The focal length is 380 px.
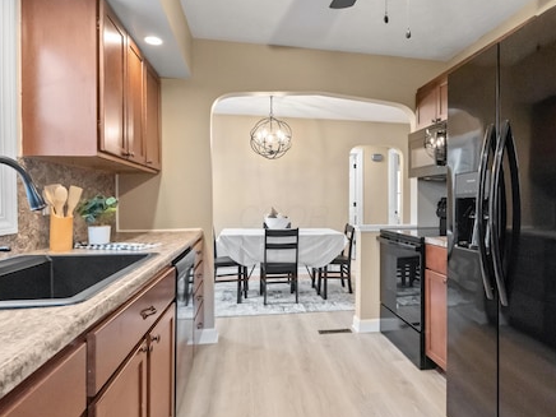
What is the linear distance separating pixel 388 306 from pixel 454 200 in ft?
5.56

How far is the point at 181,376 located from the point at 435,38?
10.4ft

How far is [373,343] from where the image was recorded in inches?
124

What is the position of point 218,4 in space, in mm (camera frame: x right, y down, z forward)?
(-399, -1428, 2773)

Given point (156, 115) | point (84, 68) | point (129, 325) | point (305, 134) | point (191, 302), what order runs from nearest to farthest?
point (129, 325)
point (84, 68)
point (191, 302)
point (156, 115)
point (305, 134)

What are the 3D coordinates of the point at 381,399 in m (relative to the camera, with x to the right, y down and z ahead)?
(0.64, 1.17, 2.25)

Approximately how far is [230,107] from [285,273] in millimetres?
2978

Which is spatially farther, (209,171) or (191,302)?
(209,171)

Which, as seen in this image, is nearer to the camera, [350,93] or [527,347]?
[527,347]

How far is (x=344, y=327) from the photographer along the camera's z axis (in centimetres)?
358

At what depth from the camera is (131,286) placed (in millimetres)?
1237

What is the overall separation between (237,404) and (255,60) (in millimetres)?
2692

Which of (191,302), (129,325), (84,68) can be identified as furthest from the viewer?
(191,302)

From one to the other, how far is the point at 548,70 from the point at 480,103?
1.26 ft

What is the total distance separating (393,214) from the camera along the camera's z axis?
23.3ft

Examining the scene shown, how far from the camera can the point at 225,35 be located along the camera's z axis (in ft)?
10.7

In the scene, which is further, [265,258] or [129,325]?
[265,258]

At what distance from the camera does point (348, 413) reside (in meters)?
2.11

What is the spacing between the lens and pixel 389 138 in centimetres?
694

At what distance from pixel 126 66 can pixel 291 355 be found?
7.62 ft

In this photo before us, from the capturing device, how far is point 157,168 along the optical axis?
10.7 feet

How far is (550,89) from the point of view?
47.6 inches

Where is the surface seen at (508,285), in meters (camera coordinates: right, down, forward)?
(0.89, 0.30, 1.38)
